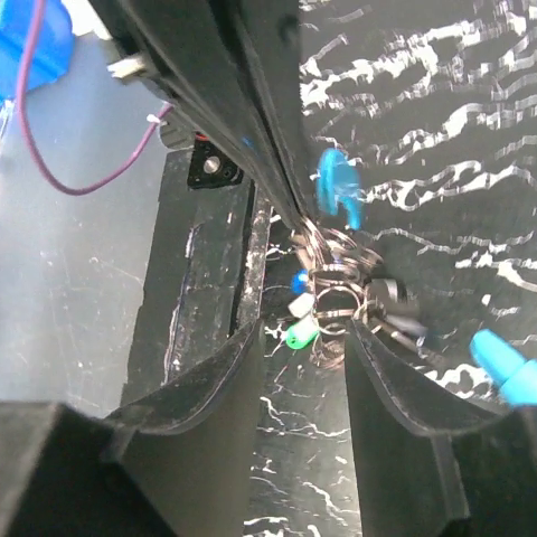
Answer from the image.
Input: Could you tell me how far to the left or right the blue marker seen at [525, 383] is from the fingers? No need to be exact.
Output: Right: 14 cm
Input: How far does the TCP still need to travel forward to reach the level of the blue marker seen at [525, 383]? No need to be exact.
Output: 4 cm
